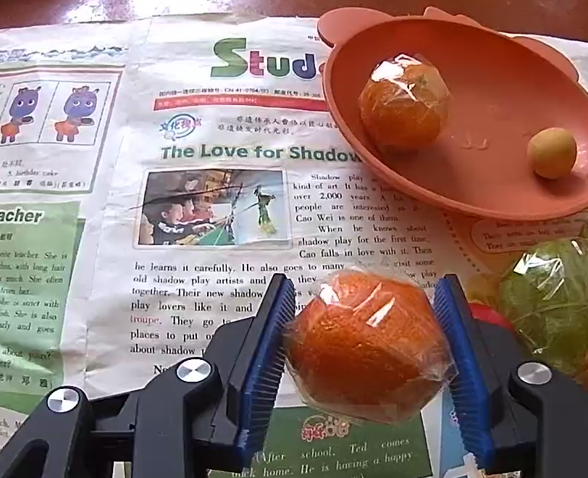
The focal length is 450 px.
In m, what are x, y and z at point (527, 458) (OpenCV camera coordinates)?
(0.038, 0.040, 0.063)

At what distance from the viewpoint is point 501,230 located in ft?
0.613

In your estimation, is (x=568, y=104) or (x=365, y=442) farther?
(x=568, y=104)

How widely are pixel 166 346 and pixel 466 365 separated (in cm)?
10.6

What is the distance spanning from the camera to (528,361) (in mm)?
80

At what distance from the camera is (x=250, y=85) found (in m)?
0.211

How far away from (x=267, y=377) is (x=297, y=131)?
0.136 metres

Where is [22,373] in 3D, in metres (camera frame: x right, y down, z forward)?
(-0.101, 0.052, 0.138)

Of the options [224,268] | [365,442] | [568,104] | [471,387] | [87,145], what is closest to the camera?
[471,387]

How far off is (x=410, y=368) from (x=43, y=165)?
0.582ft

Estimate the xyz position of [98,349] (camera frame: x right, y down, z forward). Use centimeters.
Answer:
(-7.1, 4.1, 14.7)

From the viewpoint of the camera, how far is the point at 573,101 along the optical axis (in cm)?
20.9

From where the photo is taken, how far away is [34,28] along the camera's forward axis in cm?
22.4

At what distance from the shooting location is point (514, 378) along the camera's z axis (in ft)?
0.244

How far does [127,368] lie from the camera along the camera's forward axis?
0.478 feet

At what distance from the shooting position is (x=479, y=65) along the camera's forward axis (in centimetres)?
22.8

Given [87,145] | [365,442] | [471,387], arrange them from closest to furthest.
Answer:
[471,387], [365,442], [87,145]

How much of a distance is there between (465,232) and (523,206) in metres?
0.034

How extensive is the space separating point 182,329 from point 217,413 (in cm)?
8.1

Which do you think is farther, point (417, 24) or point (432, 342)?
point (417, 24)

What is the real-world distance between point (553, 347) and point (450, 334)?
65 mm

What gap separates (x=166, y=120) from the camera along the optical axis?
0.655 ft
